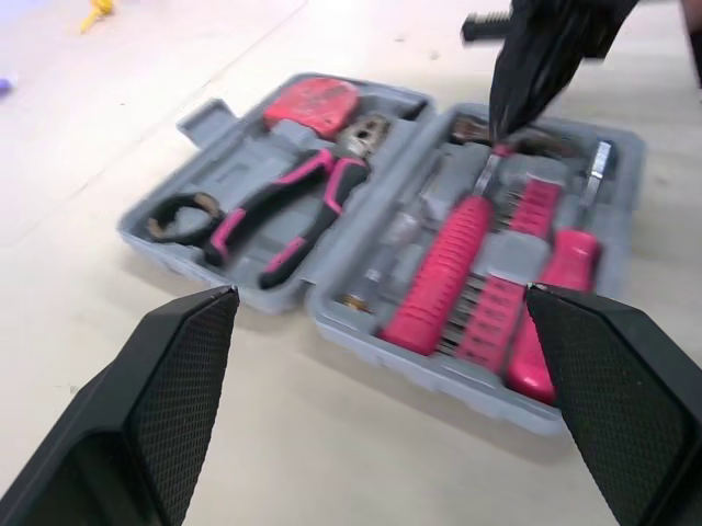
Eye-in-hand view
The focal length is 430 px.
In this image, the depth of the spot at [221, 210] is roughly 0.241 meters.
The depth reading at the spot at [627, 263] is 0.189 meters.
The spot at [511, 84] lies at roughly 0.201 meters from the camera.
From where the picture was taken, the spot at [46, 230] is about 0.282 meters away.
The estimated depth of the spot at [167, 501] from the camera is 0.064 meters.
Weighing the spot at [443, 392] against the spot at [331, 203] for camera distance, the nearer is the spot at [443, 392].
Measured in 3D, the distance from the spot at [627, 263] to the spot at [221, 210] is 0.206 meters.
